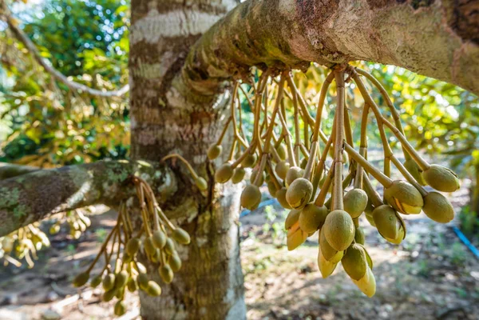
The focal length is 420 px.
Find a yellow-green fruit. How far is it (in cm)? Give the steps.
Pixel: (338, 230)
Edge pixels: (337, 210), (341, 250)
Size in pixels = √((341 − 337)² + (250 − 210)²) = 40 px
Real size ≈ 2.8 cm
Depth = focal length × real size / size in pixels = 420 × 2.8 / 40 = 29.4 cm
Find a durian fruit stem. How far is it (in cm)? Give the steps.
Pixel: (338, 142)
Edge pixels: (338, 209), (339, 70)
Size in pixels = √((339 − 338)² + (209 − 70)²) = 139 px
Real size ≈ 10.5 cm
Depth = focal length × real size / size in pixels = 420 × 10.5 / 139 = 31.7 cm
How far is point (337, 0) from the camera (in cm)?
28.4
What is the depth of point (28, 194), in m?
0.433
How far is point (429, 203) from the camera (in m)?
0.311
